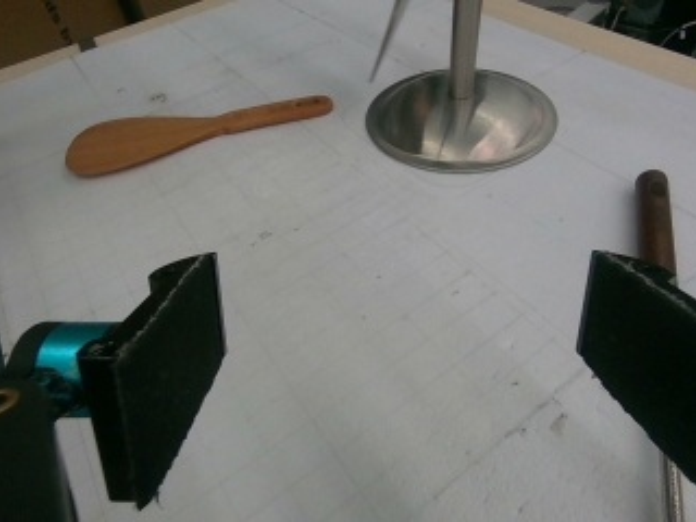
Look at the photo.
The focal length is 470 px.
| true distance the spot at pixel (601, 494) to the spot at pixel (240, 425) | 158 mm |
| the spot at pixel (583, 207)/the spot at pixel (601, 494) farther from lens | The spot at pixel (583, 207) |
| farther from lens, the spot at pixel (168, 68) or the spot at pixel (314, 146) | The spot at pixel (168, 68) |
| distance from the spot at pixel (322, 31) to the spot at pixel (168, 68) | 168 mm |
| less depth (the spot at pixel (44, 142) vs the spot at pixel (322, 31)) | The spot at pixel (44, 142) |
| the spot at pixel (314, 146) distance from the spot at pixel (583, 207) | 197 mm |
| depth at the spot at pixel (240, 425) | 224 mm |
